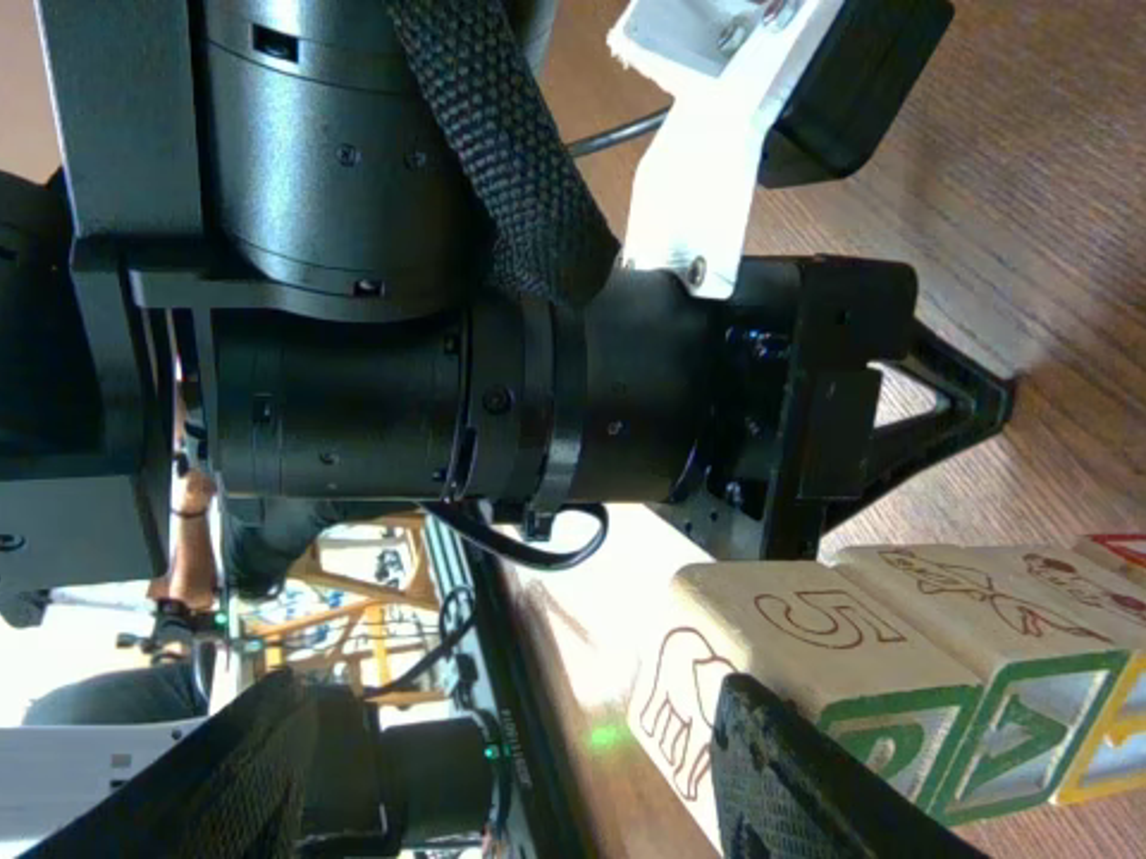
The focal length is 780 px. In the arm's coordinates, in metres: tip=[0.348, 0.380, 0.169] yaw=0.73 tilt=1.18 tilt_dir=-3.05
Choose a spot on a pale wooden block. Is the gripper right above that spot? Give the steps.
Pale wooden block: at (996, 619)
Where the gripper would land: (677, 694)
Error right in the picture ≈ 0.019 m
Error up in the picture ≈ 0.010 m
Picture right, in the arm's axes = (cos(yaw), sin(yaw)) = (cos(0.73), sin(0.73)) = (0.745, 0.667)
Picture up, in the arm's axes = (-sin(yaw), cos(yaw)) = (-0.667, 0.745)
Move = error right * picture right + error up * picture up = 0.019 * (0.745, 0.667) + 0.010 * (-0.667, 0.745) = (0.007, 0.020) m
New position = tip + move = (0.348, 0.380) + (0.007, 0.020) = (0.355, 0.400) m
Length of the move = sqrt(0.007^2 + 0.020^2) = 0.021 m
Lined up (within 0.02 m)? 0.021 >= 0.02, so no
